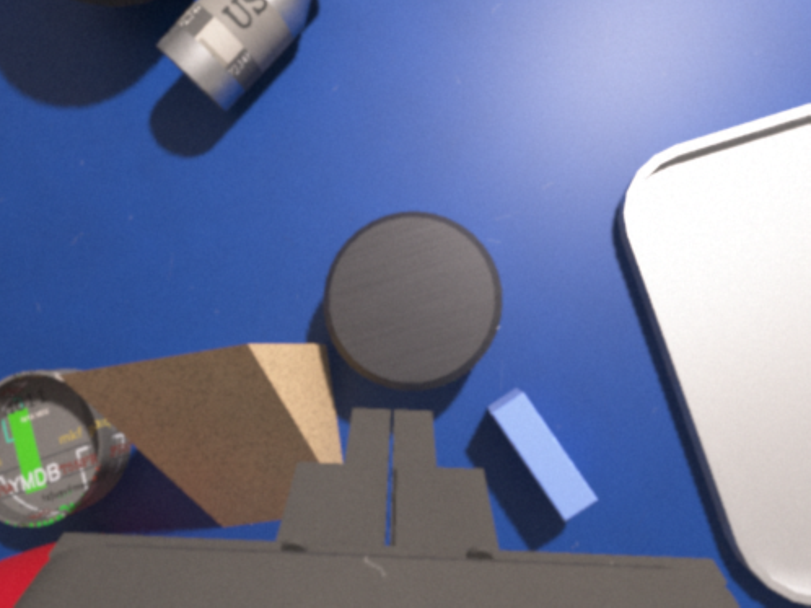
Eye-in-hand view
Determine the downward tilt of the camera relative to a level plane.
83 degrees
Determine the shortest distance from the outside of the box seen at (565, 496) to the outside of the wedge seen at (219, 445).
0.079m
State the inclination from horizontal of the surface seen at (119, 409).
51 degrees
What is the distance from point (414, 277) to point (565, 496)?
0.119m
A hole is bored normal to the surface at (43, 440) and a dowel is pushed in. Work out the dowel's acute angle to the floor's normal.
0 degrees
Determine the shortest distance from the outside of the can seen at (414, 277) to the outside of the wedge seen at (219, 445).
0.010m
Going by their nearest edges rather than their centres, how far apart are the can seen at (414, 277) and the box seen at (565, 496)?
0.022m
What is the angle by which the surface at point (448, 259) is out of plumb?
90 degrees
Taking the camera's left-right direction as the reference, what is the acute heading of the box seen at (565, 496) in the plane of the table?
56 degrees
